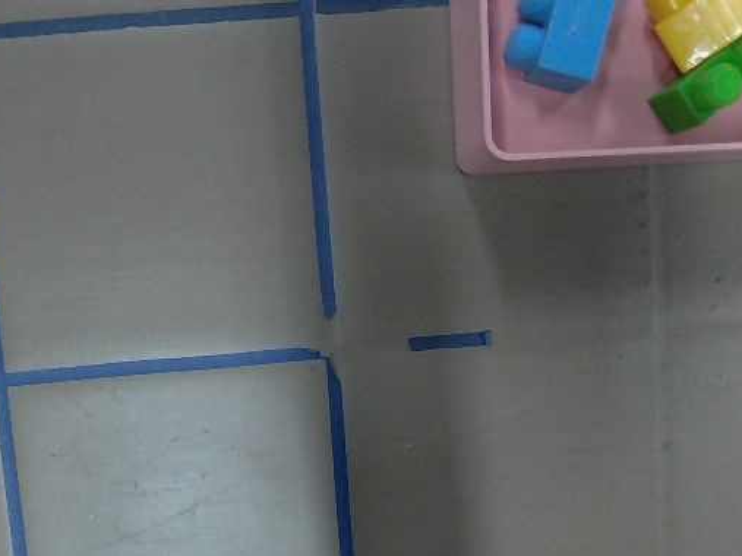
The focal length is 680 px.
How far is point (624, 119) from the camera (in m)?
0.484
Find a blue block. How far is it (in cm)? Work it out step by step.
Pixel: (559, 37)
Edges: (518, 26), (602, 50)
Apparent span = sqrt((602 - 518)^2 + (50 - 26)^2) = 87 px
Actual span: about 5.7 cm
Depth = focal length * actual span / apparent span = 680 * 5.7 / 87 = 44.6 cm
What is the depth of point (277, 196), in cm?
48.2
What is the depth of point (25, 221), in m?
0.478
